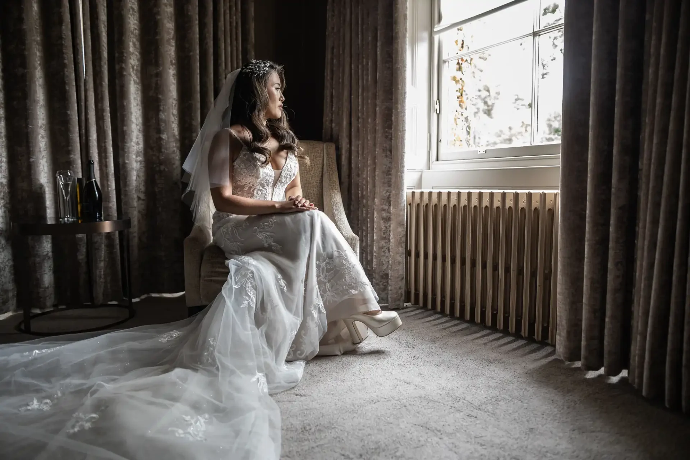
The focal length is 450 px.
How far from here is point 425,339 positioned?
7.18 feet

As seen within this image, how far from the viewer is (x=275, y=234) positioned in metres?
1.99

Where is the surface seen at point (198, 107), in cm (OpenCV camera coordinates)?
(-97, -81, 298)

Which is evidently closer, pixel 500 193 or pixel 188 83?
pixel 500 193

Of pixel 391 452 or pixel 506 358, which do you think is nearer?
pixel 391 452

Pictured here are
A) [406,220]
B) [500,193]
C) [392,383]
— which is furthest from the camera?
[406,220]

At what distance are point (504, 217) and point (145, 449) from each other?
181 centimetres

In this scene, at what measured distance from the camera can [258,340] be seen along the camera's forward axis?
1.61m

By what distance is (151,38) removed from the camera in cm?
287

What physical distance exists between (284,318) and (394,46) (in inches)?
66.7

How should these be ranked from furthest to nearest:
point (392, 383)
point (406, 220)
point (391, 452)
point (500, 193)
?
point (406, 220), point (500, 193), point (392, 383), point (391, 452)

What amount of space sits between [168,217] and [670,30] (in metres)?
2.76

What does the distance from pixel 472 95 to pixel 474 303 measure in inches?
50.2

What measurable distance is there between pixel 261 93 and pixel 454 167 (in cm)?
124

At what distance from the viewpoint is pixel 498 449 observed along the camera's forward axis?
1246 mm

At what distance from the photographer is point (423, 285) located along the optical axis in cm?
272

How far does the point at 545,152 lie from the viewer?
7.49 feet

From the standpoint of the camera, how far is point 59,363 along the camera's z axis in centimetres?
153

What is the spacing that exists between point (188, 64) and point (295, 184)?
1.22 meters

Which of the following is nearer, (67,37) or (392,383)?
(392,383)

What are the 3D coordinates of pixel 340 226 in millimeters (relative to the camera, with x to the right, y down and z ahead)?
(-27, -19, 2523)

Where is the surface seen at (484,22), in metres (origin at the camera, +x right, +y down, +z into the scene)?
(0.83, -1.23, 2.68)

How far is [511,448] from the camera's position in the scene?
49.3 inches
